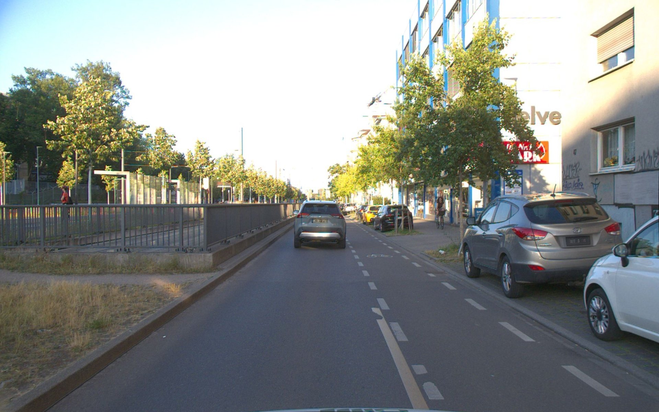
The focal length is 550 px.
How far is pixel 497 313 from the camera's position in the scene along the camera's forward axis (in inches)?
318

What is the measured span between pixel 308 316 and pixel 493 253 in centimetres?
403

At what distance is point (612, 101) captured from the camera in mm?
15719

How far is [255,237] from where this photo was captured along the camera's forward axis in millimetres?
19104

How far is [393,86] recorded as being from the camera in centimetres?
1627

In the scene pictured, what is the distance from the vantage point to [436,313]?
823 centimetres

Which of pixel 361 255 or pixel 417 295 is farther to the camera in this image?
pixel 361 255

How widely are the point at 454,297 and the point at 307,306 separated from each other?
2.62 m

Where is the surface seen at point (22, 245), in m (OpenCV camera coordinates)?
(-8.19, 1.08, 14.51)

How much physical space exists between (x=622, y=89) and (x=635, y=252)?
11143 millimetres

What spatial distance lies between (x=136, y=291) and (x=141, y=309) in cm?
179

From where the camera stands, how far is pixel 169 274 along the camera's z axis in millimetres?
11572

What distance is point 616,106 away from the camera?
15.5m

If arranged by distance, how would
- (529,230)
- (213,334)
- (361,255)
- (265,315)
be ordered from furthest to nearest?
(361,255) → (529,230) → (265,315) → (213,334)

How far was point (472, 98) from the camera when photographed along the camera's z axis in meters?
15.8

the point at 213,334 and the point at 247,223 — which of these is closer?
the point at 213,334

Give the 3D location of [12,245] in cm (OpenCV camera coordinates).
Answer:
(-832, 106, 1428)

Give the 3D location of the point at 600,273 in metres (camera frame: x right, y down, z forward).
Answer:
(3.10, 0.78, 6.46)

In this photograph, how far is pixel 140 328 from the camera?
20.9ft

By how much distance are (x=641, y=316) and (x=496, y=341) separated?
1579 millimetres

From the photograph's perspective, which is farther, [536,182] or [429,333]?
[536,182]

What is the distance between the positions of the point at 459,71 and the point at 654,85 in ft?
15.6

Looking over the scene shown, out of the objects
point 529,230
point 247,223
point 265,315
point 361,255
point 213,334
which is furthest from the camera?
point 247,223
